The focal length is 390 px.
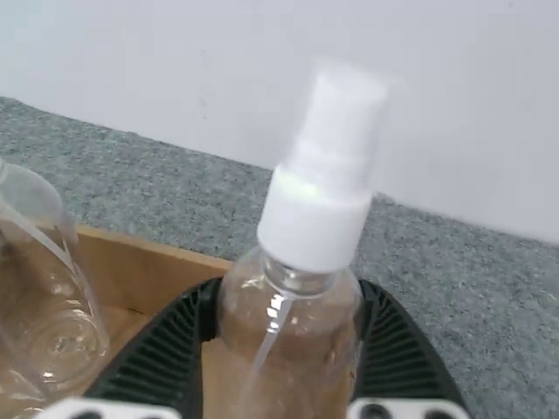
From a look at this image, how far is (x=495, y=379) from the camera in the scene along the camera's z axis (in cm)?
21.8

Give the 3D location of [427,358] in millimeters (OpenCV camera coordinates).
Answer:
(31, 33, 88)

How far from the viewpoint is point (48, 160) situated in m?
0.290

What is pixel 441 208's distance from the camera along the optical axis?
30.9 cm

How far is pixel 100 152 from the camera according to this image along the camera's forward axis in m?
0.303

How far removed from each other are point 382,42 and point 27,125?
0.272 metres

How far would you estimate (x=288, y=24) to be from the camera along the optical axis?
0.786 feet

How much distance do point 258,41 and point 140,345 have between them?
0.695 feet

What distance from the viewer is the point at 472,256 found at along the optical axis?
277 millimetres

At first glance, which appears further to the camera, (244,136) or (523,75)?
(244,136)

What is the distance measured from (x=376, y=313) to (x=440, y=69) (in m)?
0.184

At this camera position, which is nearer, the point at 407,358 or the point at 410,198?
the point at 407,358

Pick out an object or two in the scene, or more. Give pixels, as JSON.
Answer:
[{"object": "bottle", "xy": [288, 323]}]

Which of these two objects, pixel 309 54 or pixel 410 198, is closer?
pixel 309 54

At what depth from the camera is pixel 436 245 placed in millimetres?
280

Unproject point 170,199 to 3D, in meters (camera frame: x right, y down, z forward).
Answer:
(-0.085, -0.008, 0.285)

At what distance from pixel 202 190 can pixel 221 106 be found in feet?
0.209

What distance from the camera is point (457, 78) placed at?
23.8 centimetres
